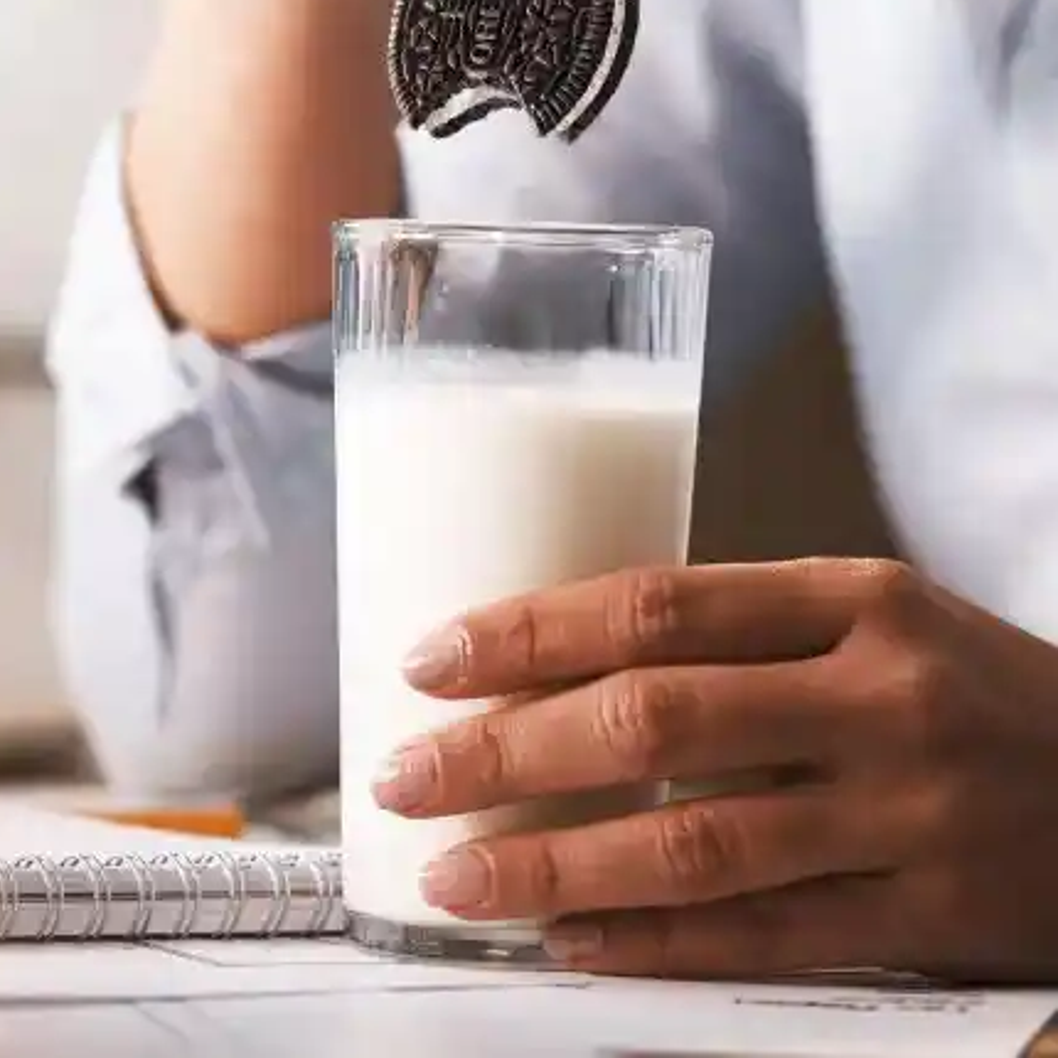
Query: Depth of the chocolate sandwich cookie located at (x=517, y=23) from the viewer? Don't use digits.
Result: sixty-two centimetres
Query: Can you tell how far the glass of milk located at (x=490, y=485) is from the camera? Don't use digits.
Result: fifty-seven centimetres
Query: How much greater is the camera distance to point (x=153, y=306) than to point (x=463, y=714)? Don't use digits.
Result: twenty centimetres
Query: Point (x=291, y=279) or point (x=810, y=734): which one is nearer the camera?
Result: point (x=810, y=734)
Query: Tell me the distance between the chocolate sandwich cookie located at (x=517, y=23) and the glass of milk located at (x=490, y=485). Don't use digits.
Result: ten centimetres
